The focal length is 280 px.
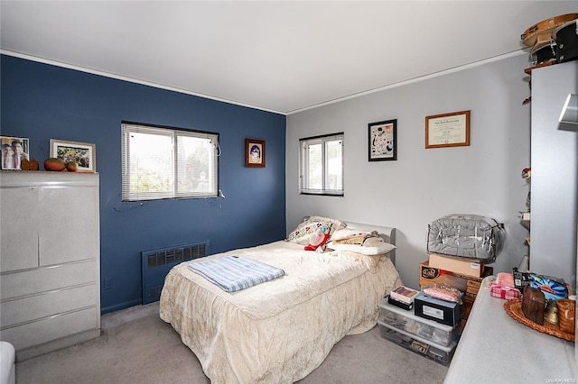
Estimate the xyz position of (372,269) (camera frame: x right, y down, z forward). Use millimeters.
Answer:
(873, 817, 2918)

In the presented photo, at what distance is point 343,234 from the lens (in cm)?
329

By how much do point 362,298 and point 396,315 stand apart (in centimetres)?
32

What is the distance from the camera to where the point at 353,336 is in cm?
259

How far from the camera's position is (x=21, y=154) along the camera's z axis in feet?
7.82

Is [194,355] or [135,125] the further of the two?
[135,125]

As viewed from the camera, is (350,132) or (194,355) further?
(350,132)

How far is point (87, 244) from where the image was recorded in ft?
8.38

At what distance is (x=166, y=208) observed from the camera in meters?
3.51

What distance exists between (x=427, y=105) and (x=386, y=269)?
1889mm

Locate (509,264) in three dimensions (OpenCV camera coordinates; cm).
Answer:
(207, 68, 262)

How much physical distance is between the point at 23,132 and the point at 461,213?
4353 mm

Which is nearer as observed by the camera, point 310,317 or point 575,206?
point 575,206

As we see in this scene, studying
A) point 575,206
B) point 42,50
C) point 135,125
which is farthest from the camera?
point 135,125

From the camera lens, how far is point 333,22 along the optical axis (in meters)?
2.07

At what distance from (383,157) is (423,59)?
1188mm

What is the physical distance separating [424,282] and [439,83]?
2.12 metres

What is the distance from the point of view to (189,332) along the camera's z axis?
2.37 meters

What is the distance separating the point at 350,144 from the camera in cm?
387

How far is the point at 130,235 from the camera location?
324 cm

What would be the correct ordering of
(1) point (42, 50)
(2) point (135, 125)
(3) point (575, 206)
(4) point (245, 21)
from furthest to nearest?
1. (2) point (135, 125)
2. (1) point (42, 50)
3. (4) point (245, 21)
4. (3) point (575, 206)

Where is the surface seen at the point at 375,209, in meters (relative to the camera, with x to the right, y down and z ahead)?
(1.11, 0.23, 3.61)

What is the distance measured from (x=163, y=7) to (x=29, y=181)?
5.86ft
